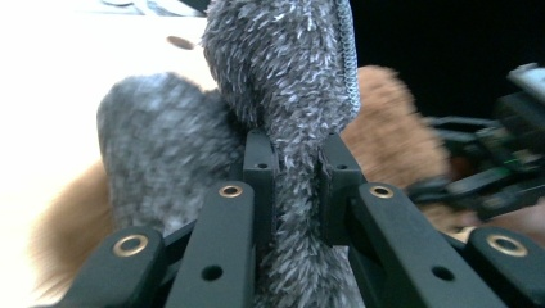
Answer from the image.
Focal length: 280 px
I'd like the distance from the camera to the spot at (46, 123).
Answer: 250 mm.
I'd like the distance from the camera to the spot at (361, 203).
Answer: 74 mm.
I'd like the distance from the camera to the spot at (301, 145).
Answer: 98 mm.
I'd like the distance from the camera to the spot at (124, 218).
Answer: 114 mm.
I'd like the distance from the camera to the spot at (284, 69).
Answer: 100 mm.
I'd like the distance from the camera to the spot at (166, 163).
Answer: 110 mm.
